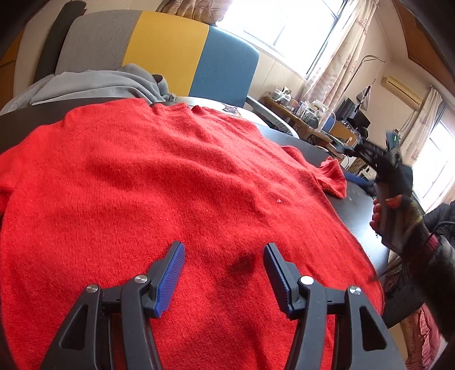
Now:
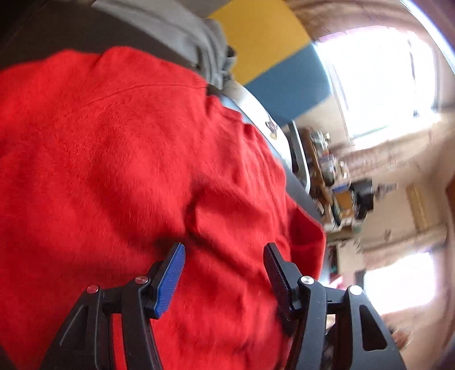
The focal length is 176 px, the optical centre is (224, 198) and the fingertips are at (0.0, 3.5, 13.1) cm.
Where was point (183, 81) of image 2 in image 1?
[127, 105]
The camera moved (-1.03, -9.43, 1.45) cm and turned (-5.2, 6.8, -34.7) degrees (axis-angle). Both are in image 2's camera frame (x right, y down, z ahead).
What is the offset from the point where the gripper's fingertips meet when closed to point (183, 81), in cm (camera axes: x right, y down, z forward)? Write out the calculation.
In image 1: (127, 105)
Lens distortion: too large to triangulate
Depth ≈ 18.0 cm
Right of the camera ≈ -5.1 cm
Down from the camera ≈ -14.6 cm
From the fingertips = (right, down, depth) − fingertips = (-5.1, -14.6, 18.0) − (0.0, 3.5, 13.1) = (-5.1, -18.1, 4.9) cm
Between the fingers? no
